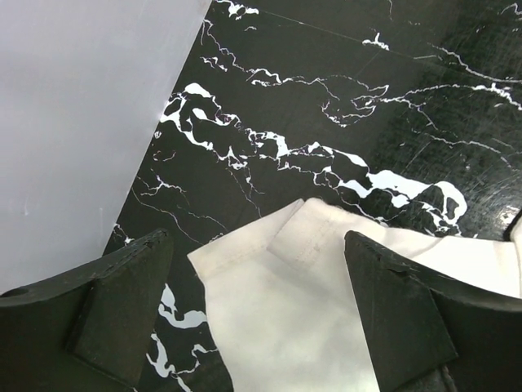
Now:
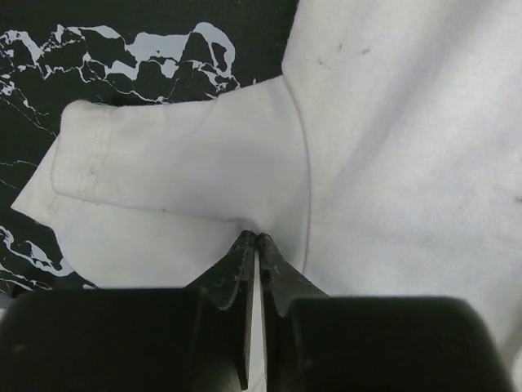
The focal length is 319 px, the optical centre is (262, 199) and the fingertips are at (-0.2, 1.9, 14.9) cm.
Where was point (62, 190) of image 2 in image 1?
[279, 252]
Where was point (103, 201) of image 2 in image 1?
[305, 279]
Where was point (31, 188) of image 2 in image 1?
[217, 245]
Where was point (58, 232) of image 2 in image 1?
[210, 291]
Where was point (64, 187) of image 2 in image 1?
[284, 250]
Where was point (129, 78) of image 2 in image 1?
[358, 195]
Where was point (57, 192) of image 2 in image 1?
[271, 251]
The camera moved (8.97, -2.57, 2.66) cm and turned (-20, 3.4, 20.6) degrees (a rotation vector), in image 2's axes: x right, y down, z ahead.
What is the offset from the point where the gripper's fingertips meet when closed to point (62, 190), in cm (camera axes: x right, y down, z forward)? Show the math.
In image 1: (279, 252)
Lens distortion: small
With the camera's turn undone = (279, 252) rotated by (20, -3.4, -20.6) degrees = (258, 136)
Parallax in x = 258 - 62 = 196 px
Pixels from centre = 258 - 262 = -4 px
Depth = (focal length * move right - pixels from centre * move ahead) / parallax = (319 * 8.97 - (-4) * 2.66) / 196 = (2861.43 - (-10.64)) / 196 = 2872.07 / 196 = 14.7 cm
Right of the camera = (x - centre x) * depth / focal length = (62 - 262) * 14.7 / 319 = -9.2 cm
Down from the camera = (y - centre y) * depth / focal length = (190 - 199) * 14.7 / 319 = -0.4 cm
Offset = (right, down, depth) - fingertips = (-9.2, -0.4, 14.7) - (-0.2, 1.9, 14.9) = (-9.0, -2.3, -0.2) cm
Would the fingertips close on that exact spot? no
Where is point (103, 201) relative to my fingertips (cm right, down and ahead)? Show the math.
In image 1: (305, 279)
Lens distortion: small
With the camera's turn undone = (305, 279) rotated by (20, -3.4, -20.6) degrees = (291, 152)
Parallax in x = 291 - 103 = 188 px
Pixels from centre = 291 - 262 = 29 px
Depth = (focal length * move right - pixels from centre * move ahead) / parallax = (319 * 8.97 - 29 * 2.66) / 188 = (2861.43 - 77.14) / 188 = 2784.29 / 188 = 14.8 cm
Right of the camera = (x - centre x) * depth / focal length = (103 - 262) * 14.8 / 319 = -7.4 cm
Down from the camera = (y - centre y) * depth / focal length = (201 - 199) * 14.8 / 319 = 0.1 cm
Offset = (right, down, depth) - fingertips = (-7.4, 0.1, 14.8) - (-0.2, 1.9, 14.9) = (-7.2, -1.8, -0.1) cm
Would the fingertips close on that exact spot? no
